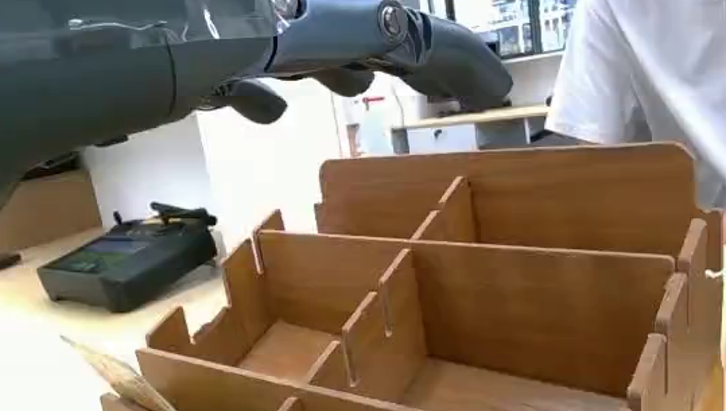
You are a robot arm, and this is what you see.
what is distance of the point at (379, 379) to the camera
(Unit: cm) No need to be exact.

24 centimetres, roughly.

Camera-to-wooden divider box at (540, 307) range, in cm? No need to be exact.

23 centimetres.

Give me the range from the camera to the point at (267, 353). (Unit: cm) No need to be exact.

I'd say 31 centimetres.

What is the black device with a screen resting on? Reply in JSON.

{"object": "black device with a screen", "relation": "on", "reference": "table"}

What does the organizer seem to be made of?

It seems to be made of thin brown wooden boards slotted together.

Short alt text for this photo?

A dark robotic hand reaches over an empty brown organizer with several compartments, with a person in white nearby.

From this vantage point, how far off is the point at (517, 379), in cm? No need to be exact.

Close to 25 centimetres.

